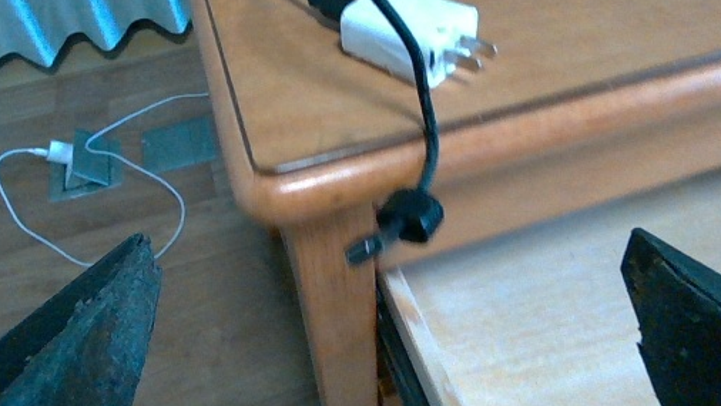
From the end effector fingertips to the drawer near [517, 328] it is 0.307 meters.
